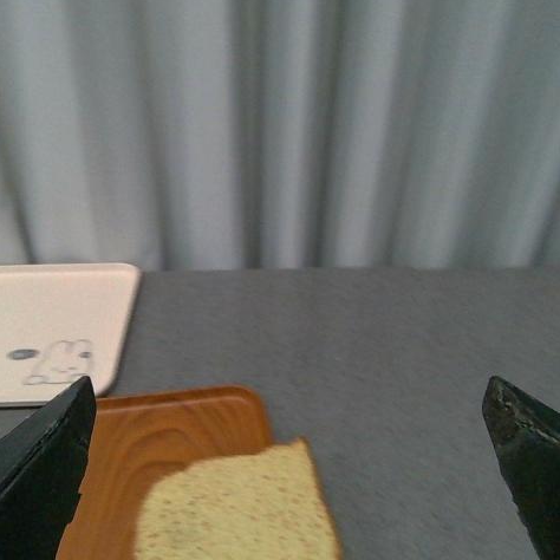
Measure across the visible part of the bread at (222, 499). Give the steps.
Physical span ≈ 13.5 cm
Edges: (145, 499), (321, 499)
Span in the image = 321 − 145 = 176 px
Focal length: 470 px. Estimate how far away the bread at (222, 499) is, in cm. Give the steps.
Distance = focal length × physical span / span in the image = 470 × 13.5 / 176 = 36.1 cm
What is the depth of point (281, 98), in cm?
59.7
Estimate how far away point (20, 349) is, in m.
0.543
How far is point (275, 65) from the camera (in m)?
0.580
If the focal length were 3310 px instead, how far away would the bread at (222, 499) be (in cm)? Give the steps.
Distance = focal length × physical span / span in the image = 3310 × 13.5 / 176 = 253.9 cm
